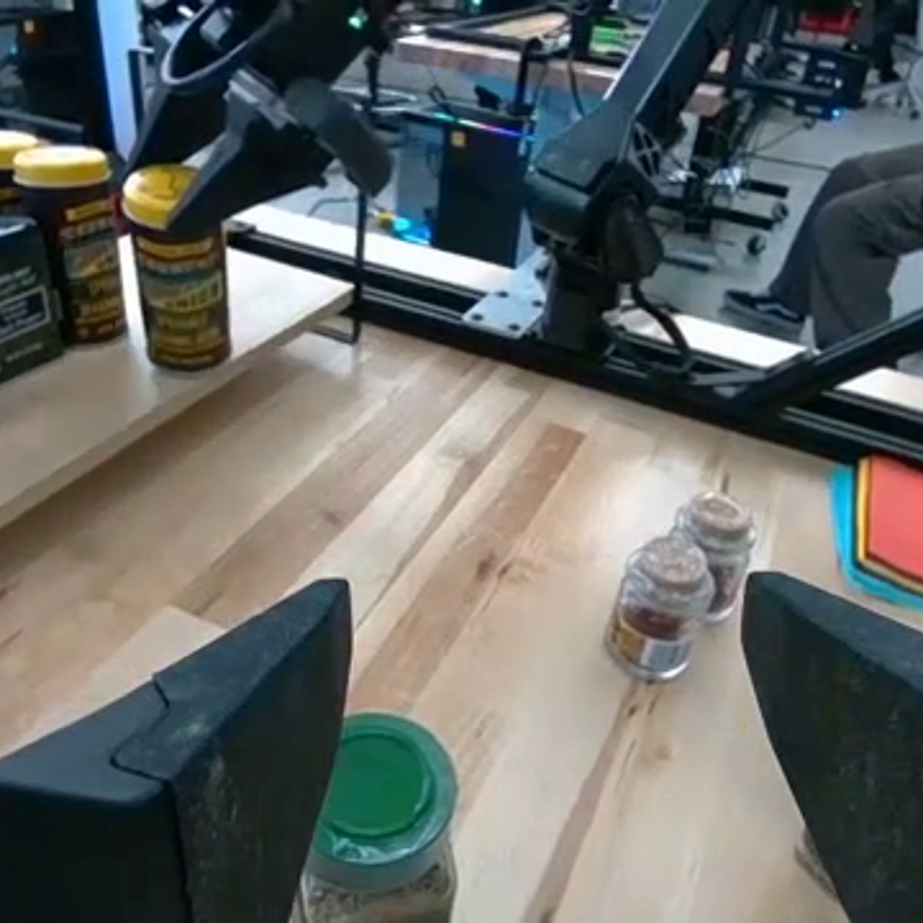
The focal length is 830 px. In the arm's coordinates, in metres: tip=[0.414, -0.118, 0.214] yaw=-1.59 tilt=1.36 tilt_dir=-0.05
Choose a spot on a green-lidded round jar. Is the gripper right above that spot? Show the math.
Green-lidded round jar: pixel (380, 796)
Where the gripper would land: below the picture
Error right in the picture: about -0.017 m
Error up in the picture: about 0.050 m
Picture right, in the arm's axes = (cos(yaw), sin(yaw)) = (cos(-1.59), sin(-1.59)) = (-0.019, -1.000)
Picture up, in the arm's axes = (-sin(yaw), cos(yaw)) = (1.000, -0.019)
Move = error right * picture right + error up * picture up = -0.017 * (-0.019, -1.000) + 0.050 * (1.000, -0.019) = (0.050, 0.016) m
Target = tip + move = (0.414, -0.118) + (0.050, 0.016) = (0.464, -0.102) m
Distance to move = sqrt(0.050^2 + 0.016^2) = 0.052 m
Lined up (within 0.02 m)? 0.052 >= 0.02, so no
